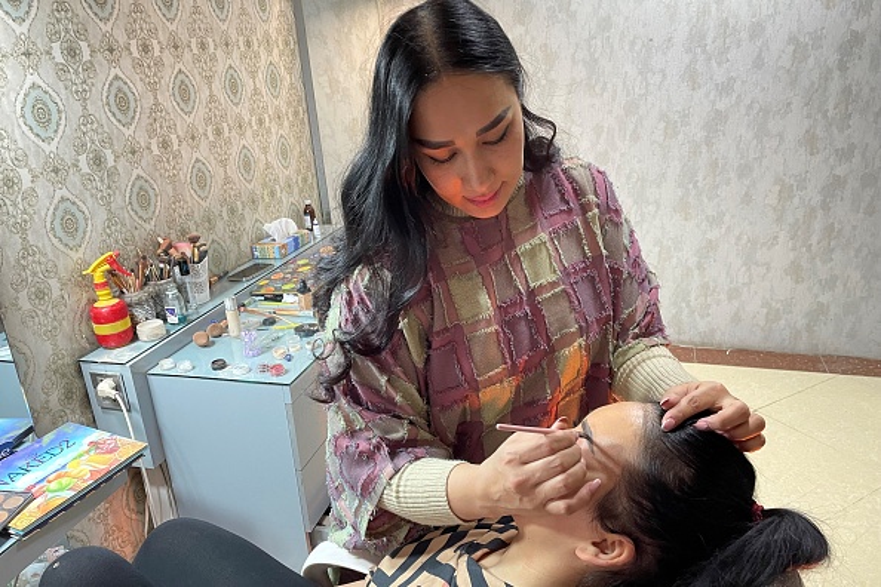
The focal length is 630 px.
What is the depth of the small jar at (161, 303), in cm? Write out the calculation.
Opposite edges: (158, 281), (166, 321)
Actual size ≈ 11.8 cm
Apparent size = √((166 - 158)² + (321 - 281)²) = 41 px
Depth = focal length × actual size / apparent size = 630 × 11.8 / 41 = 181.3 cm
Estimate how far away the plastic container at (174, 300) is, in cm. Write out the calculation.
Opposite edges: (170, 280), (177, 324)
Actual size ≈ 13.1 cm
Apparent size = √((177 - 170)² + (324 - 280)²) = 45 px
Depth = focal length × actual size / apparent size = 630 × 13.1 / 45 = 183.4 cm
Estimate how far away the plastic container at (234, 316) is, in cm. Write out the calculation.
Opposite edges: (230, 297), (235, 337)
Actual size ≈ 12.2 cm
Apparent size = √((235 - 230)² + (337 - 297)²) = 40 px
Depth = focal length × actual size / apparent size = 630 × 12.2 / 40 = 192.2 cm
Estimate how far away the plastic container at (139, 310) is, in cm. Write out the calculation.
Opposite edges: (122, 296), (136, 332)
Actual size ≈ 10.9 cm
Apparent size = √((136 - 122)² + (332 - 296)²) = 39 px
Depth = focal length × actual size / apparent size = 630 × 10.9 / 39 = 176.1 cm
